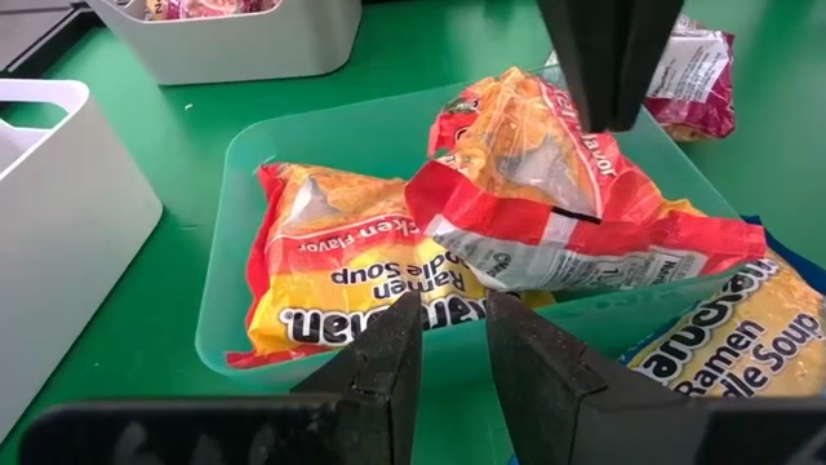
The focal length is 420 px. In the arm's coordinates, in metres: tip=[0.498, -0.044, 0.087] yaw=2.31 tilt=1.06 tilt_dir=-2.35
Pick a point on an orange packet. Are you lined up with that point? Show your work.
Orange packet: pixel (568, 208)
Going straight down, the gripper lands at: (461, 416)
Error right in the image: about 0.035 m
Error up in the image: about 0.029 m
Image right, in the arm's axes = (cos(yaw), sin(yaw)) = (cos(2.31), sin(2.31)) = (-0.674, 0.739)
Image up, in the arm's axes = (-sin(yaw), cos(yaw)) = (-0.739, -0.674)
Move = error right * image right + error up * image up = 0.035 * (-0.674, 0.739) + 0.029 * (-0.739, -0.674) = (-0.045, 0.006) m
Target = tip + move = (0.498, -0.044) + (-0.045, 0.006) = (0.453, -0.038) m
Distance to move = sqrt((-0.045)^2 + 0.006^2) = 0.045 m
Lined up (within 0.02 m)? 0.045 >= 0.02, so no
